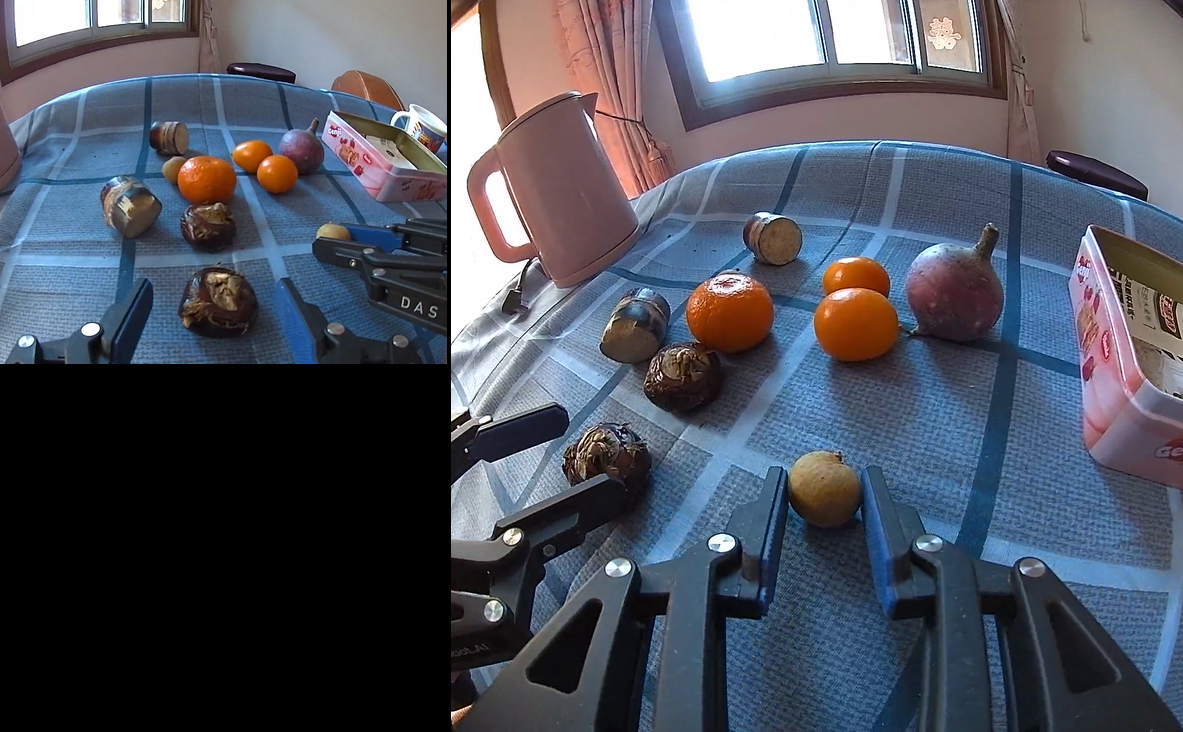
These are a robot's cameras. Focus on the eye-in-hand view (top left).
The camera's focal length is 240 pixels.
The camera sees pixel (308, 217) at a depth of 7.8 inches.
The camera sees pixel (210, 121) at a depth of 13.0 inches.
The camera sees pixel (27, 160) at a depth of 10.0 inches.
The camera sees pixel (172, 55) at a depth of 68.3 inches.
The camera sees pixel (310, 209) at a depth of 8.2 inches.
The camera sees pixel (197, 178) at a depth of 7.0 inches.
